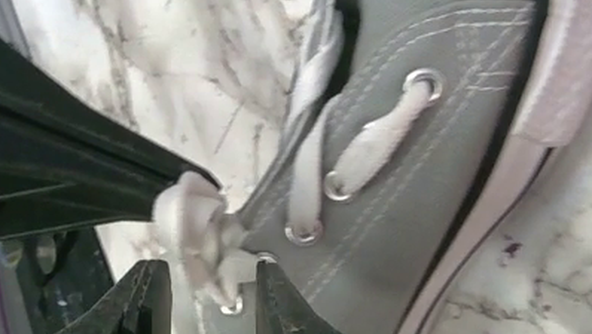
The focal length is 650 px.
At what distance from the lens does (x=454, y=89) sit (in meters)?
0.157

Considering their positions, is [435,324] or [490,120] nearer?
[490,120]

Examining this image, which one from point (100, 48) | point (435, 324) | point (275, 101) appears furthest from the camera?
point (100, 48)

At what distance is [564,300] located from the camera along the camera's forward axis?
178mm

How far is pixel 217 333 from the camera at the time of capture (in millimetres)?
192

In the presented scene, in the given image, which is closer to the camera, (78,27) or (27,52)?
(78,27)

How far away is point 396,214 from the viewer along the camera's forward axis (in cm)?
16.5

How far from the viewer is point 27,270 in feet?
1.518

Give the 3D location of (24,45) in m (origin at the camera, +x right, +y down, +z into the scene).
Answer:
(-0.210, -0.095, 0.485)

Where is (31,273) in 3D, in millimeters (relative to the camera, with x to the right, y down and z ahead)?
(-193, 78, 453)

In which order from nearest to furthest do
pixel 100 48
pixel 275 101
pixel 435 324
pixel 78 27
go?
pixel 435 324 < pixel 275 101 < pixel 100 48 < pixel 78 27

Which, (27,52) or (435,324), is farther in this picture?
(27,52)

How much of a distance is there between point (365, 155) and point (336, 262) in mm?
30

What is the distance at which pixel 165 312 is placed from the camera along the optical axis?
130 millimetres

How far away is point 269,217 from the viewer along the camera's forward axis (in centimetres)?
17.7

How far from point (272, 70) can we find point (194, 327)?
0.381 ft

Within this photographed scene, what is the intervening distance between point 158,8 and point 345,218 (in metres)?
0.208

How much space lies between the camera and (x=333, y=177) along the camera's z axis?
0.170m

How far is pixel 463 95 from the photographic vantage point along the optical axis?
0.157m

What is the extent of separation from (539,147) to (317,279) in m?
0.065

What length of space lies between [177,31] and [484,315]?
203mm

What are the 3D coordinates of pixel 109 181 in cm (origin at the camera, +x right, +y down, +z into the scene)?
(-4.9, 0.4, 16.5)

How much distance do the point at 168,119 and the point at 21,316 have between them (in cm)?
25.4
